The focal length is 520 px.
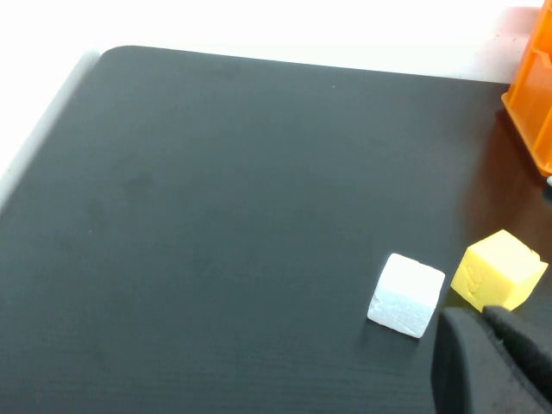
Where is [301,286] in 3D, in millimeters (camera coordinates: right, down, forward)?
(18, 46, 326)

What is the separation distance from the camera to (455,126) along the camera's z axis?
19.55 inches

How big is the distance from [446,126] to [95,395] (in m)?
0.385

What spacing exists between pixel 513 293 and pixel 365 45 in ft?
1.134

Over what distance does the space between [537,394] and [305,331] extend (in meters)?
0.228

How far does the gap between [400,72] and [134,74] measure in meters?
0.283

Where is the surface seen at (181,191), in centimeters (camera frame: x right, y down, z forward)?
(-6.7, -1.7, 38.6)

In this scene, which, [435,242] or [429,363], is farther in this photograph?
[435,242]

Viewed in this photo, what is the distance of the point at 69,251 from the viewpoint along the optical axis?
33.1 centimetres

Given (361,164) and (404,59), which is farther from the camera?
(404,59)

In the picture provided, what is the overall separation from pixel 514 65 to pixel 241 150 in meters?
0.336

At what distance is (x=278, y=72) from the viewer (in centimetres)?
54.7

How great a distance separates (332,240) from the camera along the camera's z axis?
36.1cm

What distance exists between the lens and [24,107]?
0.445m

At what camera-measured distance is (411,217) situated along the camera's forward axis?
38.8 cm

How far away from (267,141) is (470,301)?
0.211 m

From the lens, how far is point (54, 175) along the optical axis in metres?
0.386

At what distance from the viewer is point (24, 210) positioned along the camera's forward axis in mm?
356

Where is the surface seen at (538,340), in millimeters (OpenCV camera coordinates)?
(47, 23, 93)

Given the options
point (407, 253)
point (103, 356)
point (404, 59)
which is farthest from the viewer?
point (404, 59)

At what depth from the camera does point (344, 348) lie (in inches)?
11.62

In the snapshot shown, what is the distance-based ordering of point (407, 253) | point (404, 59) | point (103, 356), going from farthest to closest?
1. point (404, 59)
2. point (407, 253)
3. point (103, 356)

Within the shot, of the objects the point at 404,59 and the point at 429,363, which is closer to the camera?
the point at 429,363
